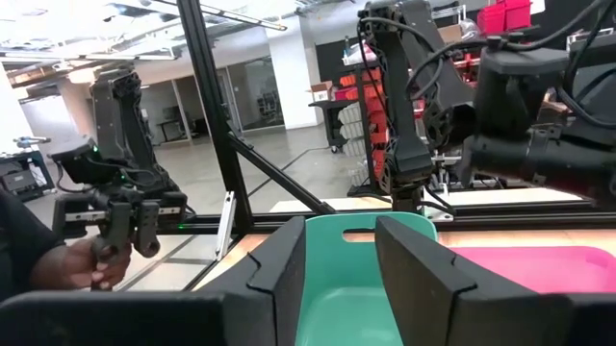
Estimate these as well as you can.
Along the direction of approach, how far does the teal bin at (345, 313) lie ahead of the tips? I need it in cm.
23 cm.
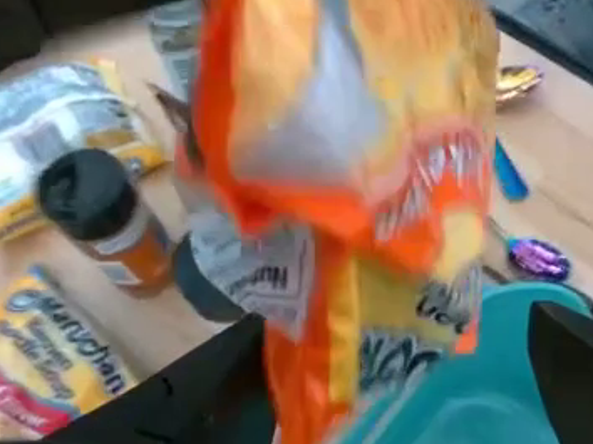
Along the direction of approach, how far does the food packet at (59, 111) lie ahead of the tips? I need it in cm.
27 cm.
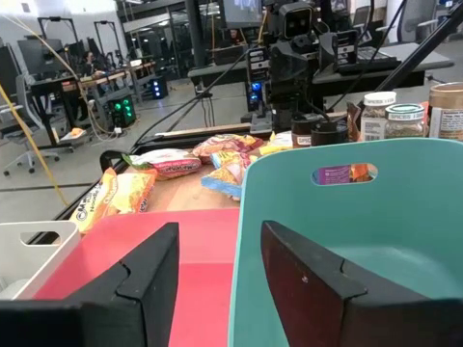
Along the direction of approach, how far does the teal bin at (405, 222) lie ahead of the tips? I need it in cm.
17 cm.
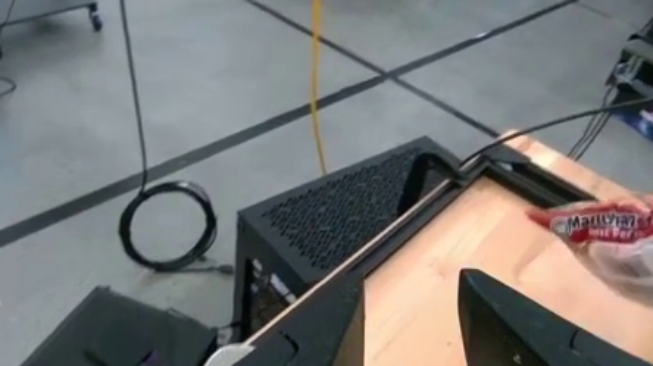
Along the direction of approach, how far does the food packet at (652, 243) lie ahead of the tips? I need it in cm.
17 cm.
